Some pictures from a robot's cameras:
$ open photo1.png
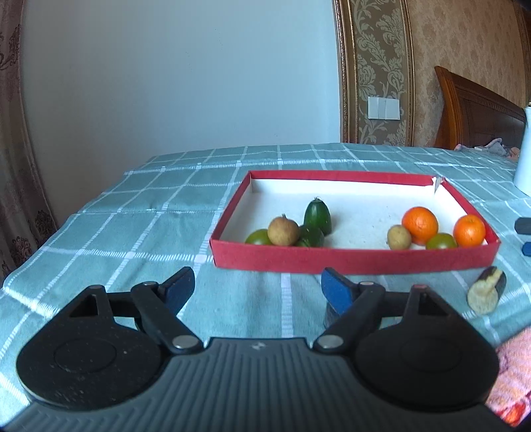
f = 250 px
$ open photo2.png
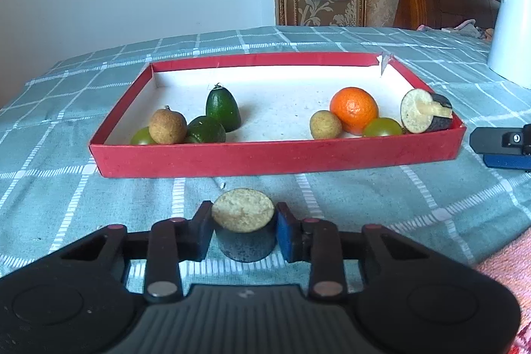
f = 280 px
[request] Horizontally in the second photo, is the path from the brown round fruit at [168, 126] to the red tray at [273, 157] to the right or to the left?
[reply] right
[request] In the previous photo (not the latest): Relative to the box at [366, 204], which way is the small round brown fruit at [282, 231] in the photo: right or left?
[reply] left
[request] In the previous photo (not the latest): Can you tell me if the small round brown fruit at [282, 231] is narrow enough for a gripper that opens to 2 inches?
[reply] yes
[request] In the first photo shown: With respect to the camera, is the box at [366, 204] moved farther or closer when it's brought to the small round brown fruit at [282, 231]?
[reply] closer
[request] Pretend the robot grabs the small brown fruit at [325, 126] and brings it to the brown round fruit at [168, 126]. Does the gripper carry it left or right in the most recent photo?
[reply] left
